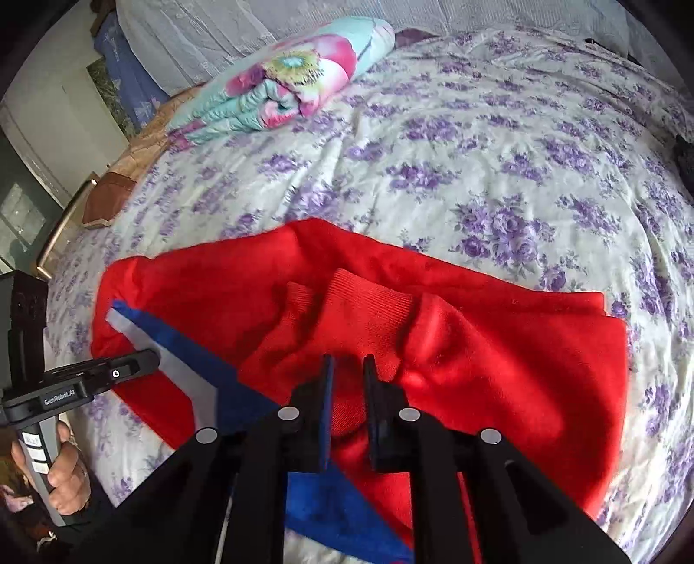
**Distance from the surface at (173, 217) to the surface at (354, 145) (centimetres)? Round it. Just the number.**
26

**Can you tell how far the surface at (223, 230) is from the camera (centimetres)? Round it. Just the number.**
23

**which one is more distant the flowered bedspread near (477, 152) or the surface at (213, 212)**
surface at (213, 212)

